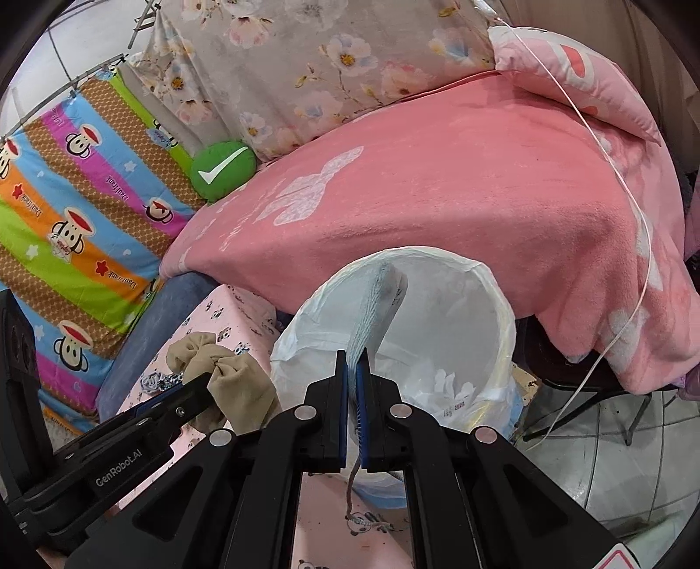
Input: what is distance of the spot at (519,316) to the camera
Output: From the viewpoint of this photo, the spot at (519,316) is 0.343m away.
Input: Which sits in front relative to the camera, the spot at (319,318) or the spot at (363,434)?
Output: Of the spot at (319,318) and the spot at (363,434), the shallower in depth is the spot at (363,434).
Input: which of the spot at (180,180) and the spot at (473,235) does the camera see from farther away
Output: Of the spot at (180,180) and the spot at (473,235), the one with the larger depth is the spot at (180,180).
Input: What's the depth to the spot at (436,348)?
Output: Measured from the camera, the spot at (436,348) is 0.410m away.
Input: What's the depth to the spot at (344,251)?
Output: The depth of the spot at (344,251) is 0.407m.
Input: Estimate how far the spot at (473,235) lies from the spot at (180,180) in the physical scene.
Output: Measured point to point, the spot at (180,180) and the spot at (473,235) are 1.367m apart.
